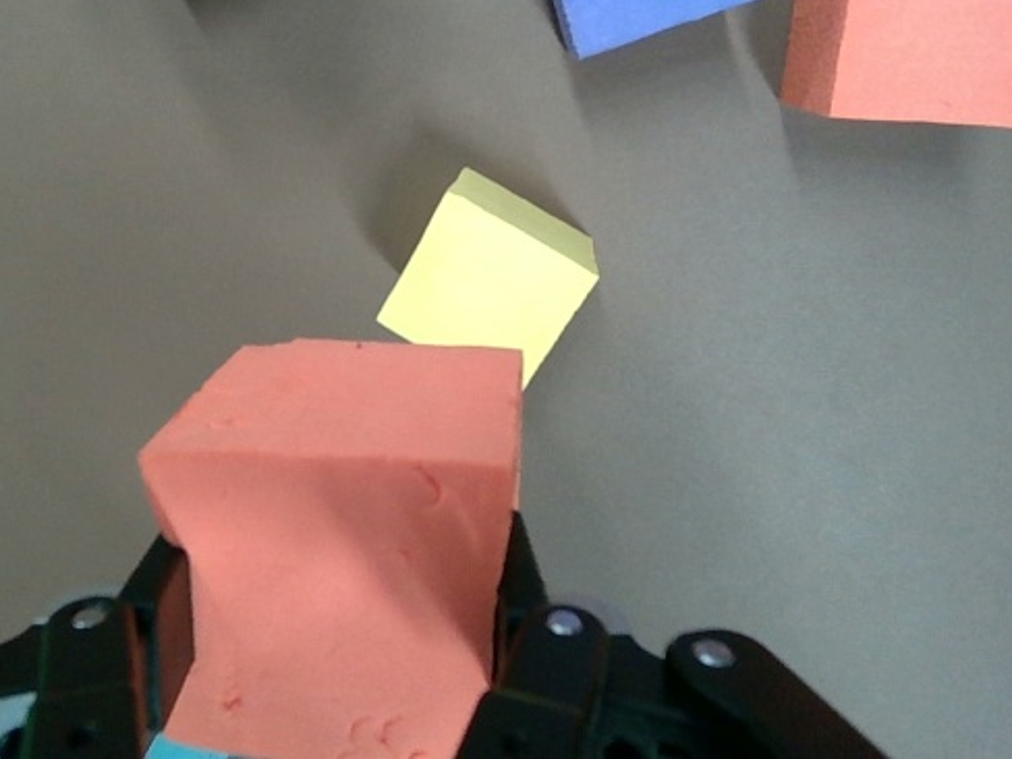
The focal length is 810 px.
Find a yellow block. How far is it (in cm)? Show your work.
Location: (500, 272)
Edge pixels: (419, 243), (565, 326)
Size in pixels = √((565 − 419)² + (326 − 243)²) = 168 px
Physical size ≈ 6.3 cm
Depth = focal length × physical size / size in pixels = 810 × 6.3 / 168 = 30.4 cm
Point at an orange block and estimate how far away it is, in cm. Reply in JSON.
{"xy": [919, 23], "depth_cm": 25.2}
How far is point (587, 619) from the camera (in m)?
0.115
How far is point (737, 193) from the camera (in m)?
0.333
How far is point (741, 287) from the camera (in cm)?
34.3
